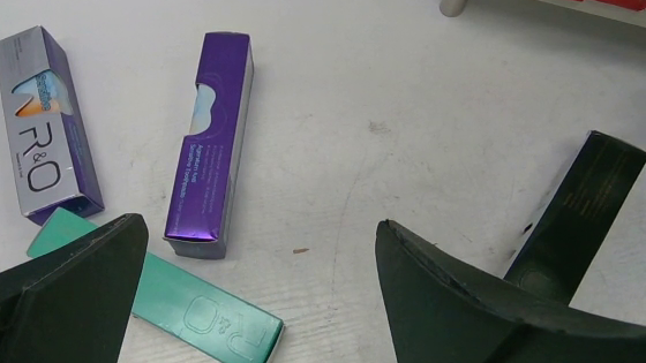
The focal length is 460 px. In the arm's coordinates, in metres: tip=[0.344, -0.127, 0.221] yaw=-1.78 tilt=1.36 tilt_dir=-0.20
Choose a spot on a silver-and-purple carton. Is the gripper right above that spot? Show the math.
Silver-and-purple carton: at (50, 149)
Going straight down, the gripper lands at: (281, 316)
Error right in the picture ≈ -0.186 m
Error up in the picture ≈ 0.130 m
Picture right, in the arm's axes = (cos(yaw), sin(yaw)) = (cos(-1.78), sin(-1.78)) = (-0.208, -0.978)
Picture up, in the arm's axes = (-sin(yaw), cos(yaw)) = (0.978, -0.208)
Move = error right × picture right + error up × picture up = -0.186 × (-0.208, -0.978) + 0.130 × (0.978, -0.208) = (0.166, 0.155) m
Target = tip + move = (0.344, -0.127) + (0.166, 0.155) = (0.510, 0.028) m
Length of the move = √(0.166² + 0.155²) = 0.227 m
Lined up (within 0.02 m)? 0.227 ≥ 0.02, so no
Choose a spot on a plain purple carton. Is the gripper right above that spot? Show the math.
Plain purple carton: at (198, 218)
Going straight down, the gripper lands at: (281, 316)
Error right in the picture ≈ -0.058 m
Error up in the picture ≈ 0.067 m
Picture right, in the arm's axes = (cos(yaw), sin(yaw)) = (cos(-1.78), sin(-1.78)) = (-0.208, -0.978)
Picture up, in the arm's axes = (-sin(yaw), cos(yaw)) = (0.978, -0.208)
Move = error right × picture right + error up × picture up = -0.058 × (-0.208, -0.978) + 0.067 × (0.978, -0.208) = (0.078, 0.043) m
Target = tip + move = (0.344, -0.127) + (0.078, 0.043) = (0.422, -0.084) m
Length of the move = √(0.078² + 0.043²) = 0.089 m
Lined up (within 0.02 m)? 0.089 ≥ 0.02, so no
